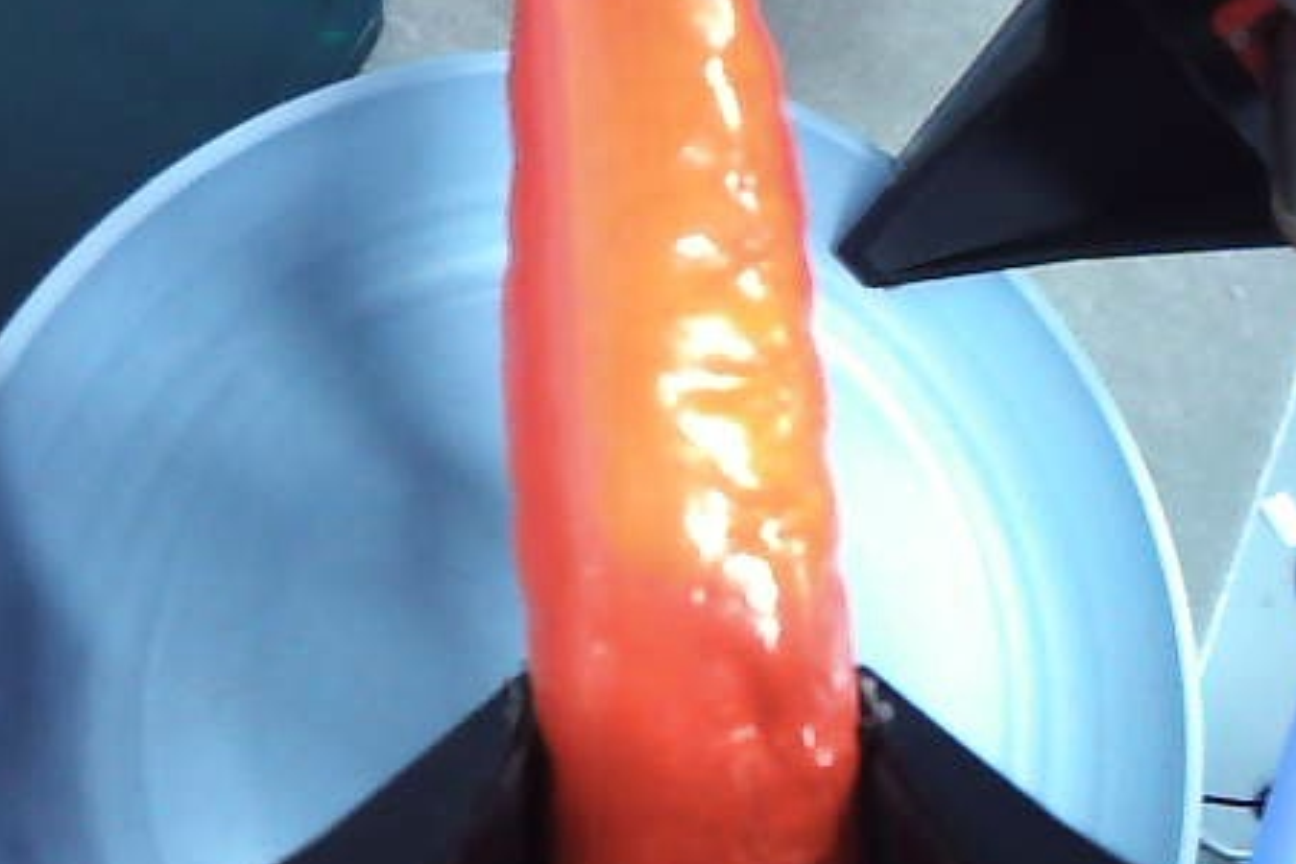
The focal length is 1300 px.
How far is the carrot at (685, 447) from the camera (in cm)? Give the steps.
Real size: about 2.9 cm
Endpoints: (509, 451), (829, 444)
Size in pixels = sqrt((829 - 509)^2 + (451 - 444)^2) = 320 px
Distance = focal length * real size / size in pixels = 1300 * 2.9 / 320 = 11.8 cm
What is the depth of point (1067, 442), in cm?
23.4
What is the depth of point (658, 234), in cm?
11.5
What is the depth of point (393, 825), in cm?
9.8
